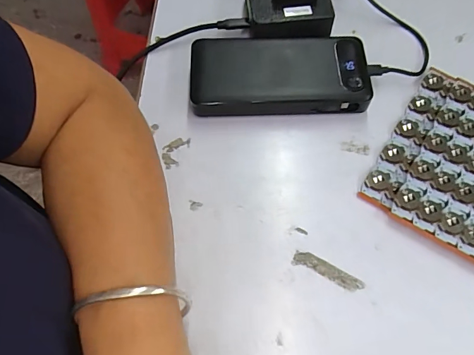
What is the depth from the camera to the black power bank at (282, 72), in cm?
35.4
